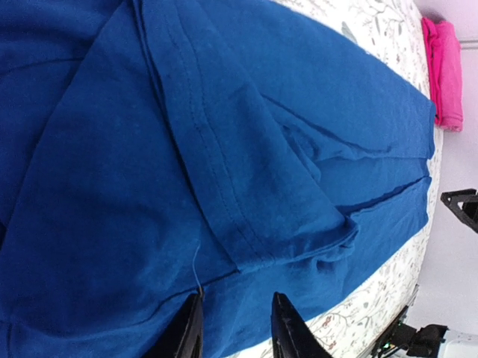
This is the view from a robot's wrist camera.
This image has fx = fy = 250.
Prompt: Which side of the bare floral table cover at (x=384, y=26) do I nudge, right or left, so it ends up farther from the middle of the image?
Response: left

Prompt: To drop the bare floral table cover at (x=384, y=26) out of the shot soonest, which way should the camera pan, left or right?
Response: left

